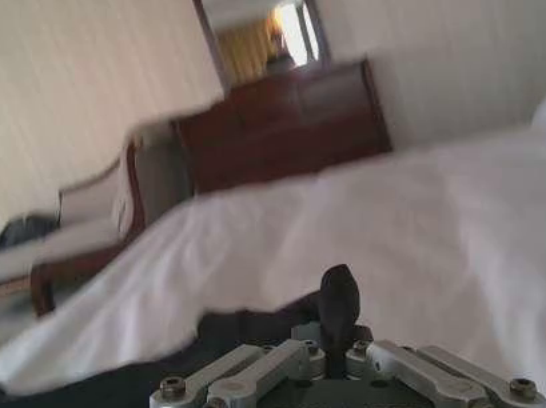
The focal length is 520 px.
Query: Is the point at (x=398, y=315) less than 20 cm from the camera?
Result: No
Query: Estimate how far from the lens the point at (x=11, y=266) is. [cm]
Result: The point at (x=11, y=266) sits about 327.9 cm away.
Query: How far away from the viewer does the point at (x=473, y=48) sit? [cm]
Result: I'd estimate 300.9 cm.
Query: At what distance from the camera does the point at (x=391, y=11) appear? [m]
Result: Looks like 3.055 m.
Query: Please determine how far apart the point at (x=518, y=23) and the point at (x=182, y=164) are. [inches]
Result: Somewhere around 84.7 in.
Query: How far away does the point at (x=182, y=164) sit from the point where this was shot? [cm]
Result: 329.0 cm, roughly.
